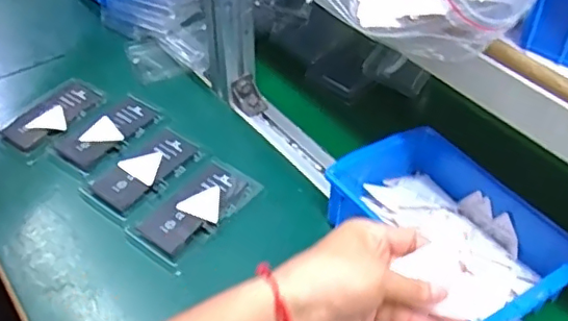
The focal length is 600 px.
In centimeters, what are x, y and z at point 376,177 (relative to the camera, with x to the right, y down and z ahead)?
(9.1, 1.7, 59.2)

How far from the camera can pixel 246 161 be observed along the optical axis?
64.8 centimetres

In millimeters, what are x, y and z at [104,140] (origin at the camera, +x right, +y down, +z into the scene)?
(-197, -22, 656)

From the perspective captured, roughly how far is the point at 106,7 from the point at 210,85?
20.7 cm

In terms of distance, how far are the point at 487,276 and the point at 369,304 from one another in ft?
0.524

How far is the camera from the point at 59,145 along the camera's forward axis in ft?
2.153

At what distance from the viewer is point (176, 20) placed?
76.3cm

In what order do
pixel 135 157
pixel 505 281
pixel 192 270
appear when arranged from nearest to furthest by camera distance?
pixel 505 281, pixel 192 270, pixel 135 157

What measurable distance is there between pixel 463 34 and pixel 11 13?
2.745ft

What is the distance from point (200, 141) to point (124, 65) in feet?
0.565

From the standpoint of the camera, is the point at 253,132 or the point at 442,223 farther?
the point at 253,132

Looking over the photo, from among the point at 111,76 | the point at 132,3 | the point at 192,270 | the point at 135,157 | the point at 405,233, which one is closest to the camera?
the point at 405,233

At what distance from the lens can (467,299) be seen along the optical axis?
479 millimetres

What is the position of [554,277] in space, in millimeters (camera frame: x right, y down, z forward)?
(211, 91, 466)

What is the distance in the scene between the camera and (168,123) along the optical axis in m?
0.682

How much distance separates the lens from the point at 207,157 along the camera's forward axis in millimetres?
643

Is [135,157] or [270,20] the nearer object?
[135,157]

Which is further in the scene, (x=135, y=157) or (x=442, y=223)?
(x=135, y=157)

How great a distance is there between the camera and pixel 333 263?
378mm

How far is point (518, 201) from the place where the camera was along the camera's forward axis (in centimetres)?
54.3

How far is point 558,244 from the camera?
51.5 centimetres

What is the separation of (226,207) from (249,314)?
221 millimetres

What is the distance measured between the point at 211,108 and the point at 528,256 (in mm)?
391
